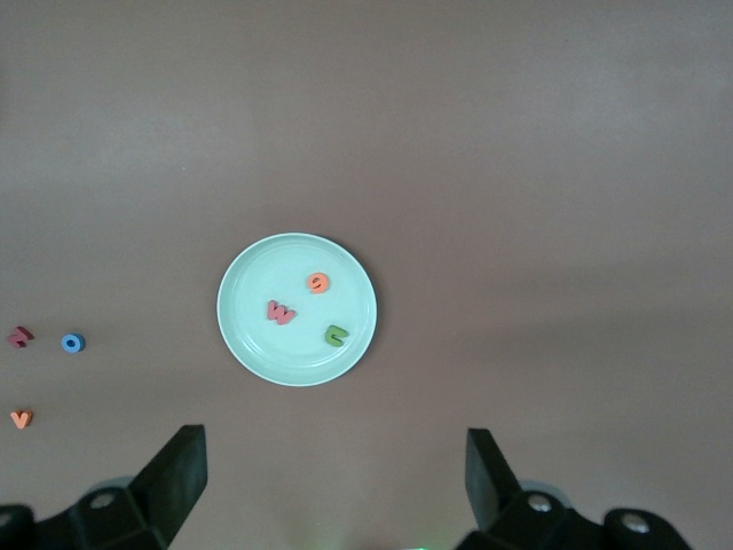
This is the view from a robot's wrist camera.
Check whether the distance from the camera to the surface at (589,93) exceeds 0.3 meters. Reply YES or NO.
YES

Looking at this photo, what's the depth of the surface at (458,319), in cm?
57.8 centimeters, roughly.

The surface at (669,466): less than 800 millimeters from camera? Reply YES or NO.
YES

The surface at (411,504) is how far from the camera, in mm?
Its depth is about 635 millimeters.

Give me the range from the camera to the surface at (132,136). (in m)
Close to 0.537 meters.

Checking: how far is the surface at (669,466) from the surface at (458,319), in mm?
I'd say 374 millimeters.

